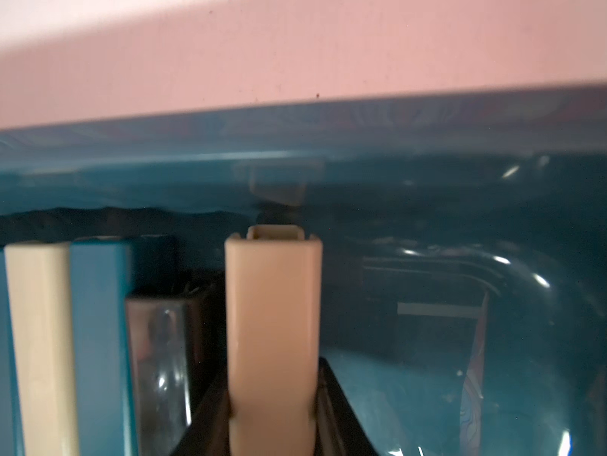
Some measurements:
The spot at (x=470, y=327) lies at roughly 11.0 cm from the camera.
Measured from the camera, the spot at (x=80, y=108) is 11.9 cm away.
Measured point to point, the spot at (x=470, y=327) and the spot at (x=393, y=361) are 3.3 cm apart.
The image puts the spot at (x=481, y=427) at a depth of 11.0 cm.
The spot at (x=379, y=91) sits 10.2 cm from the camera.
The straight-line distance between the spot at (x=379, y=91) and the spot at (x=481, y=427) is 13.2 cm.
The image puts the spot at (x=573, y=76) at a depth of 9.5 cm.
